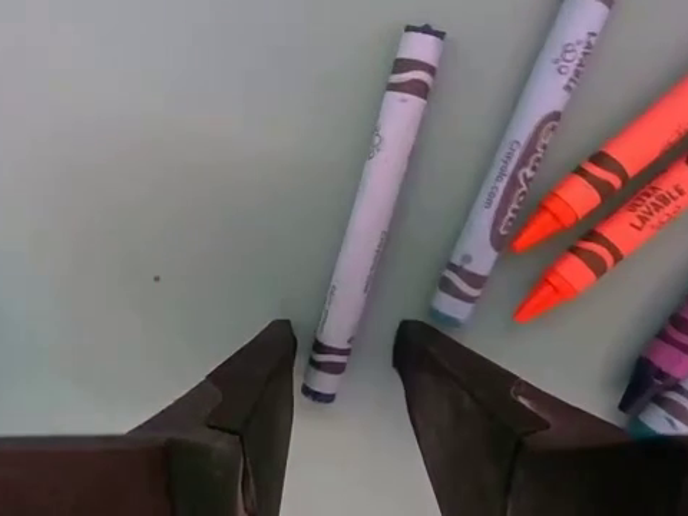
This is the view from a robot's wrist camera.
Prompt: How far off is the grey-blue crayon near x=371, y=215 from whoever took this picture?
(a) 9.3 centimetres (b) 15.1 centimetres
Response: a

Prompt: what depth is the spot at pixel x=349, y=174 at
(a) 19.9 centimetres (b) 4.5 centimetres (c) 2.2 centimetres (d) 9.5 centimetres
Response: d

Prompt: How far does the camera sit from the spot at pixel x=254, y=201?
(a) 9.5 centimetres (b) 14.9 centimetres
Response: a

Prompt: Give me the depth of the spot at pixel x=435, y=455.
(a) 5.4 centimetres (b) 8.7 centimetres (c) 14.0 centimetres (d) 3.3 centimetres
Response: b

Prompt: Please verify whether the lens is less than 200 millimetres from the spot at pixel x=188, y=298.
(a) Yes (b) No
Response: a

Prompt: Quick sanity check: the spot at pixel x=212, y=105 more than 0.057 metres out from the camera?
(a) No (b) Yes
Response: b

